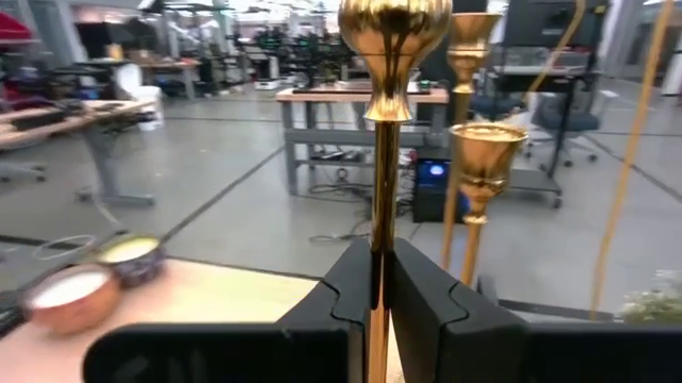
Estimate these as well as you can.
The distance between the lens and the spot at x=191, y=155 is 382 cm.
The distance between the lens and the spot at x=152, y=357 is 3 cm.
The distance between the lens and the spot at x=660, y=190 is 276 cm.
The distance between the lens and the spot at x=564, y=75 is 230 cm.
